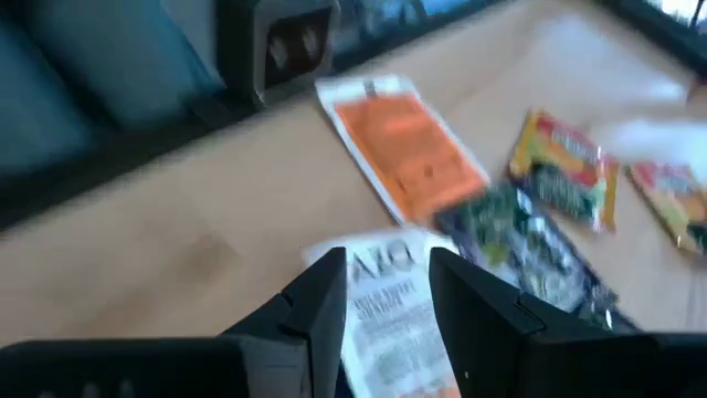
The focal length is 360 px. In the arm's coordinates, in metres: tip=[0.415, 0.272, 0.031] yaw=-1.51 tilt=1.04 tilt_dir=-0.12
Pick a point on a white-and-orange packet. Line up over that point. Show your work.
White-and-orange packet: at (387, 305)
Going straight down, the gripper lands at: (370, 291)
Offset right in the picture ≈ 0.007 m
Offset up in the picture ≈ -0.004 m
Picture right, in the arm's axes = (cos(yaw), sin(yaw)) = (cos(-1.51), sin(-1.51)) = (0.061, -0.998)
Picture up, in the arm's axes = (-sin(yaw), cos(yaw)) = (0.998, 0.061)
Move = offset right × picture right + offset up × picture up = 0.007 × (0.061, -0.998) + (-0.004) × (0.998, 0.061) = (-0.004, -0.007) m
Target = tip + move = (0.415, 0.272) + (-0.004, -0.007) = (0.411, 0.265) m
Length of the move = √((-0.004)² + (-0.007)²) = 0.008 m
Lined up before the move (within 0.02 m)? 0.008 < 0.02, so yes
